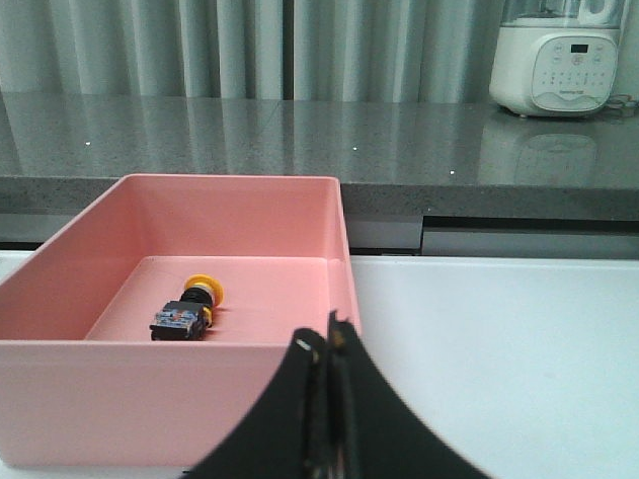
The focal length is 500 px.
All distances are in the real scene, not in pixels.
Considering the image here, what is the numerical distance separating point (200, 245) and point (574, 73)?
0.742 metres

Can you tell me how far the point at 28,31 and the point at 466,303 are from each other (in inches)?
44.98

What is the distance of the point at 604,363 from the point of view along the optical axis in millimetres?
431

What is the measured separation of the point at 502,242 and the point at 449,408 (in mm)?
291

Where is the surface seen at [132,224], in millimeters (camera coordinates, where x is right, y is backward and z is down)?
(-209, -558, -17)

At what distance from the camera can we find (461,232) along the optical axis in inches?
23.87

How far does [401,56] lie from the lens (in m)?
1.125

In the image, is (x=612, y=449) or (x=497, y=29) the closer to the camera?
(x=612, y=449)

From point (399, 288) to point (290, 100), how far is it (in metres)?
0.714

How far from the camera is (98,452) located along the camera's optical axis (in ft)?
1.042

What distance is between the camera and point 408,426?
0.241ft

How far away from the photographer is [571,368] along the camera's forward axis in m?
0.425

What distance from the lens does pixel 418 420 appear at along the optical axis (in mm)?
76

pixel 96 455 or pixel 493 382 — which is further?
pixel 493 382

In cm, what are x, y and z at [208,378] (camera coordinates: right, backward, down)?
(-6.4, -29.0, 8.0)

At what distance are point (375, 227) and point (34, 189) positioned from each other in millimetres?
399

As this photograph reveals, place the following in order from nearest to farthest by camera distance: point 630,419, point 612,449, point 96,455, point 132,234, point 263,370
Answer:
1. point 263,370
2. point 96,455
3. point 612,449
4. point 630,419
5. point 132,234

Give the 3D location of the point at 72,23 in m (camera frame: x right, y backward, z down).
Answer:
(-0.546, -1.097, -0.477)

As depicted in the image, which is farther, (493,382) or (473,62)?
(473,62)

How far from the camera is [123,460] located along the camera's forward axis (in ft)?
1.055

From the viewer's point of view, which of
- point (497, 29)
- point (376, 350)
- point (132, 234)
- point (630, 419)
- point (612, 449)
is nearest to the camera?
point (612, 449)

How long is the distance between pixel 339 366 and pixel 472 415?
1.048ft

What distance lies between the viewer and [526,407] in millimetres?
382
